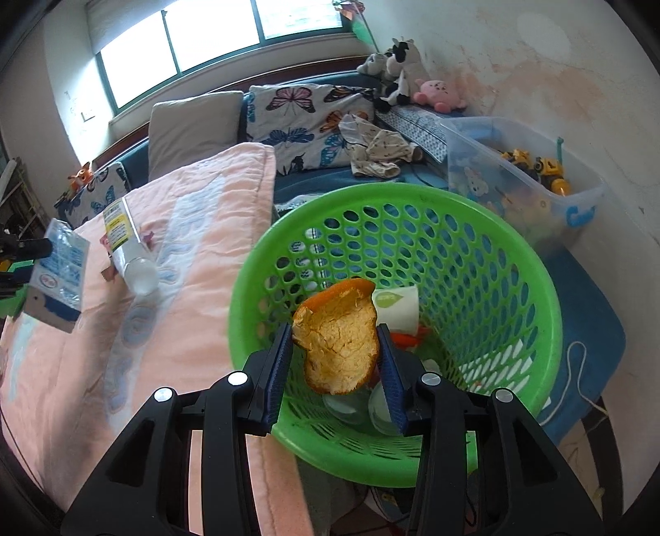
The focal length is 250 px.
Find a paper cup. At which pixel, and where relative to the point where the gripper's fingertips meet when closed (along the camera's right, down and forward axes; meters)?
(395, 305), offset (0.077, 0.012, 0.174)

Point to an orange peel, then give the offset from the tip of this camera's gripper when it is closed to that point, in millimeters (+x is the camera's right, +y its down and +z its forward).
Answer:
(338, 346), offset (2, -2, -24)

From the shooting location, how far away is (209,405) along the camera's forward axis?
61 mm

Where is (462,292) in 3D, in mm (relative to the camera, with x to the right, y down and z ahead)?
(162, 32, 285)

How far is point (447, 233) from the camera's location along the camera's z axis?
266 millimetres

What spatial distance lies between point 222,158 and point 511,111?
87.7 cm

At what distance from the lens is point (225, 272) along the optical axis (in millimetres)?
223

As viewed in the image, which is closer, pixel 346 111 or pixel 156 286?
pixel 156 286

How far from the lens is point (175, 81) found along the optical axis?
123.1 cm

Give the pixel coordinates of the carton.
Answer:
[57, 264]

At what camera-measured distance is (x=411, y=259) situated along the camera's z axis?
31.5 cm

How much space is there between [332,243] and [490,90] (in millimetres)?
880

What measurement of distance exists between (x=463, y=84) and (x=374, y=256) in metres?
0.94

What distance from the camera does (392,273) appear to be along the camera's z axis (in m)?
0.34

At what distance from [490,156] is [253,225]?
49.1 centimetres

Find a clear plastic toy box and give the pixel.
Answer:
[527, 185]

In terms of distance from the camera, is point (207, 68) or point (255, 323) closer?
point (255, 323)

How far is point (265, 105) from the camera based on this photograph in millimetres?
947

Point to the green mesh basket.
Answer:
(474,264)

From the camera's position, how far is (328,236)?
28.5 cm

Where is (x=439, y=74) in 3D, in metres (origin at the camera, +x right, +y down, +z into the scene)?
(0.474, -0.844, 0.808)

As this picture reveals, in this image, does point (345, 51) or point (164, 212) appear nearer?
point (164, 212)
